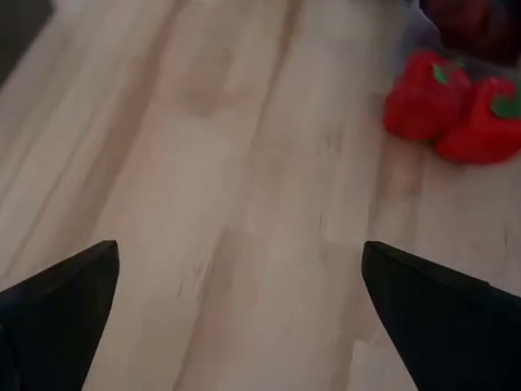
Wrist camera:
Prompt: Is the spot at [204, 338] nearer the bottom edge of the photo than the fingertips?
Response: Yes.

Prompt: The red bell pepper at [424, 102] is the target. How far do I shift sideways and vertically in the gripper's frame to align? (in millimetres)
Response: Go 186 millimetres to the right and 29 millimetres up.

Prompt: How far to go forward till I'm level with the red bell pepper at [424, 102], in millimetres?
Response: About 242 millimetres along the axis.

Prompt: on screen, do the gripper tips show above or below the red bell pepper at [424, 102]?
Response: In the image, the gripper tips are below the red bell pepper at [424, 102].

